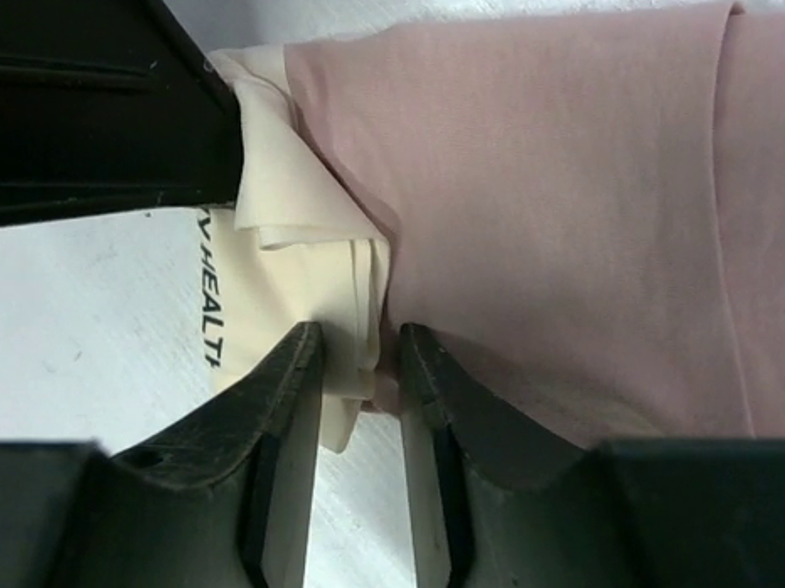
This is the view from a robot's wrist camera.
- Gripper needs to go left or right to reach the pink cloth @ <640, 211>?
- right
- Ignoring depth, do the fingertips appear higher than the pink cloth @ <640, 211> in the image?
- no
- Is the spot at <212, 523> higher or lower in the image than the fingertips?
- lower
